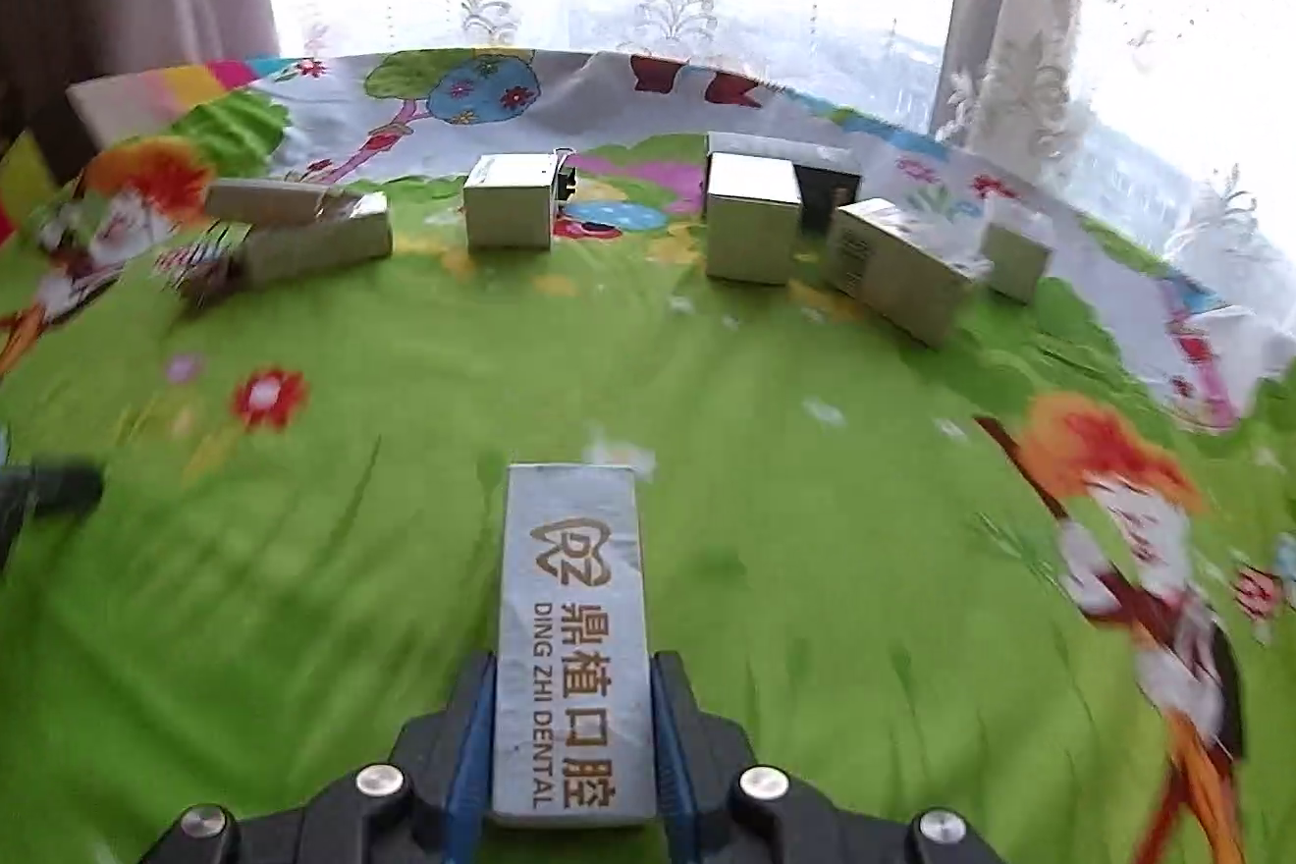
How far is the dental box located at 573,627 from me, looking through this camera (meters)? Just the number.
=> 0.113
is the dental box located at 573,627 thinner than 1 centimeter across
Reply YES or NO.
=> NO
